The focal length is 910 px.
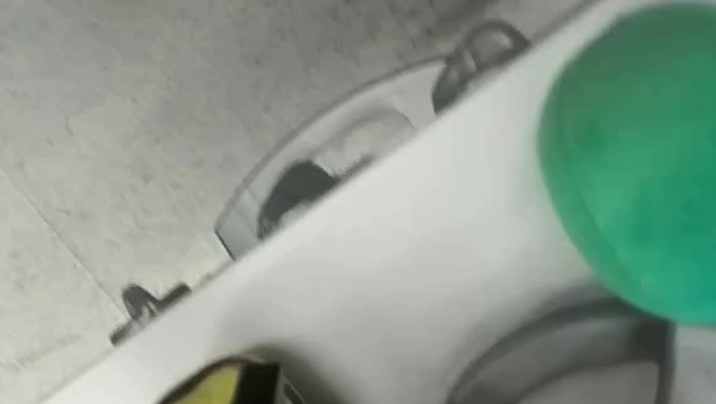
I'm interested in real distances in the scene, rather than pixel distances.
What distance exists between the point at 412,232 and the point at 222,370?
0.229 ft

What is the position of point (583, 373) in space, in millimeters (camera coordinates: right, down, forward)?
(62, 47, 247)

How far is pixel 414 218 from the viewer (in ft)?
0.831

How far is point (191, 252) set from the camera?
32.13 inches

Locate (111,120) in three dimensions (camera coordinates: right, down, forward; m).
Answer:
(-0.214, -0.070, 0.812)

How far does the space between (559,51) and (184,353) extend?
0.473 feet

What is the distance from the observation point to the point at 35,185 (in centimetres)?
84.7

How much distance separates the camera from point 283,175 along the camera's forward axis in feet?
1.265

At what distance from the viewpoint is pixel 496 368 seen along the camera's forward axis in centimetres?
25.4

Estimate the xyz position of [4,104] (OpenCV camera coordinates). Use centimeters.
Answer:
(-31.6, -8.6, 83.9)

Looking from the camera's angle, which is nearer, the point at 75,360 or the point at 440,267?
the point at 440,267

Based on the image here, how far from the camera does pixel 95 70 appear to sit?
0.806 meters

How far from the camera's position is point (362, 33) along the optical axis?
2.400 ft

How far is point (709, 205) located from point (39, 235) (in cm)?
77.5

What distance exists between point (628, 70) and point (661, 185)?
1.02 inches

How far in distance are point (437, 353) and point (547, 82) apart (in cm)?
8.2

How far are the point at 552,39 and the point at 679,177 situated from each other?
0.067m

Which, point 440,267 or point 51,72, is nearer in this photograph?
point 440,267

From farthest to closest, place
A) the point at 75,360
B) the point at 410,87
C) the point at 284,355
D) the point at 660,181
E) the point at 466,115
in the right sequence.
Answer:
the point at 75,360 > the point at 410,87 > the point at 284,355 > the point at 466,115 > the point at 660,181

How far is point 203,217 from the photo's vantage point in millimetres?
805

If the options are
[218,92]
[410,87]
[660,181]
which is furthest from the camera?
[218,92]

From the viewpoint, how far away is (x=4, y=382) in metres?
0.912

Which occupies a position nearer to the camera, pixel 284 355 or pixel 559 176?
pixel 559 176
